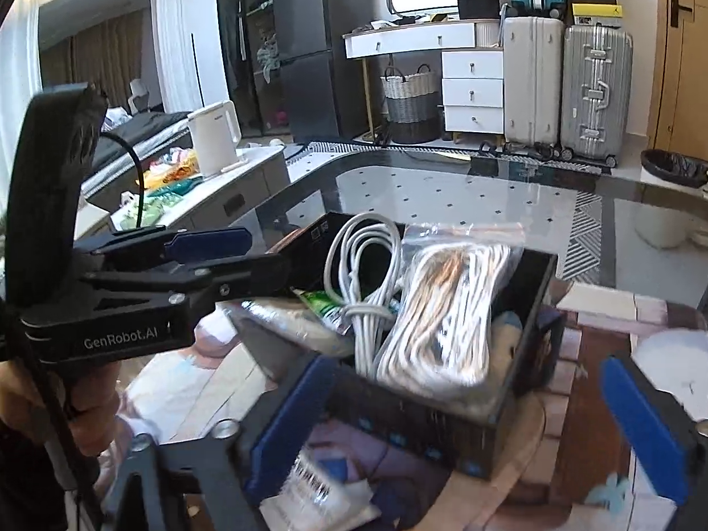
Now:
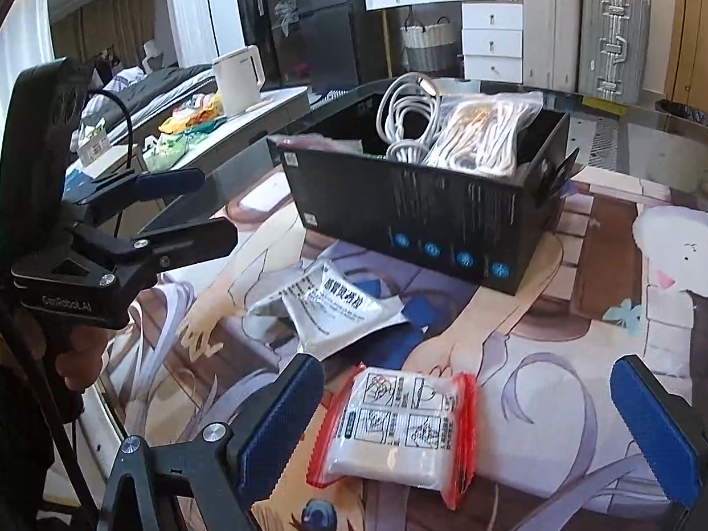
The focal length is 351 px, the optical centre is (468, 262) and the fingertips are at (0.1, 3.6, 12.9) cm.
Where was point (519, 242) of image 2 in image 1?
[494, 445]
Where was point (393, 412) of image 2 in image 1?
out of view
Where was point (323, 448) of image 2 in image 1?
out of view
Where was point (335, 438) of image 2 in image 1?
out of view
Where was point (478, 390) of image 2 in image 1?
out of view
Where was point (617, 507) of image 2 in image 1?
out of view
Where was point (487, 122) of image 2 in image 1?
[457, 278]
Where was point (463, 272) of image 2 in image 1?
[433, 460]
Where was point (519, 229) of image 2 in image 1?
[494, 438]
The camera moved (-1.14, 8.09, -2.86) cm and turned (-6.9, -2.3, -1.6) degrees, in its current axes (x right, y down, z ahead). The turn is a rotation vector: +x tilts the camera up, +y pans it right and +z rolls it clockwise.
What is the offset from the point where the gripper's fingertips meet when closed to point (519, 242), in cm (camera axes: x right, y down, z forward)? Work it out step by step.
Same point in image 1: (494, 445)
Lens distortion: too large to triangulate
Depth ≈ 18.1 cm
Right of the camera = (x − centre x) × depth ÷ focal length = (519 − 468) × 18.1 ÷ 351 = 2.6 cm
Down from the camera = (y − centre y) × depth ÷ focal length = (242 − 262) × 18.1 ÷ 351 = -1.0 cm
From the fingertips = (right, down, depth) − fingertips = (2.6, -1.0, 18.1) − (0.1, 3.6, 12.9) = (2.5, -4.6, 5.2) cm
If I closed now, would that point be between the fingertips? no
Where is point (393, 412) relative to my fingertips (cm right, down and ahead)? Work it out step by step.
Same point in image 1: out of view, so can't triangulate
Depth ≈ 12.9 cm
Right of the camera ≈ -3.0 cm
Down from the camera ≈ 6.0 cm
From the fingertips = (right, down, depth) − fingertips = (-3.0, 6.0, 12.9) − (0.1, 3.6, 12.9) = (-3.1, 2.4, 0.0) cm
If I closed now, would that point be between the fingertips? no
